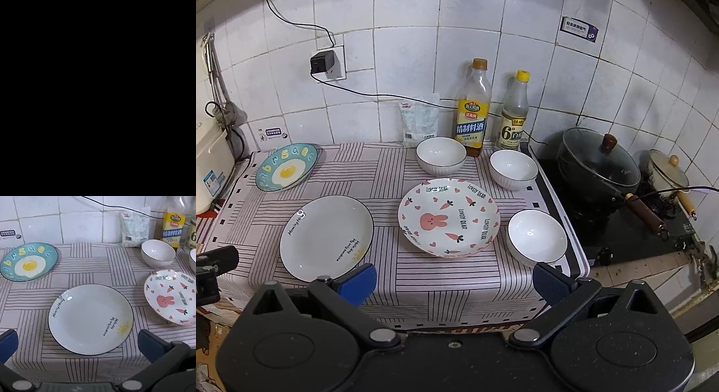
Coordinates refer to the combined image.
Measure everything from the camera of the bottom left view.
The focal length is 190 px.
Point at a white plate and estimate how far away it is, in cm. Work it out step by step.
Location: (90, 319)
Endpoints: (47, 319), (133, 319)
Size in the image = 133 − 47 = 86 px
Physical size ≈ 21.2 cm
Depth = focal length × physical size / size in the image = 190 × 21.2 / 86 = 46.8 cm
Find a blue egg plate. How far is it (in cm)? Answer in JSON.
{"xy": [29, 262], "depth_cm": 65.3}
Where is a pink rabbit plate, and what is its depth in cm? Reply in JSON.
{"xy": [176, 297], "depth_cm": 51.0}
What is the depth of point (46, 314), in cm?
49.2
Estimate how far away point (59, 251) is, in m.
0.685
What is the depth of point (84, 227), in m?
0.688
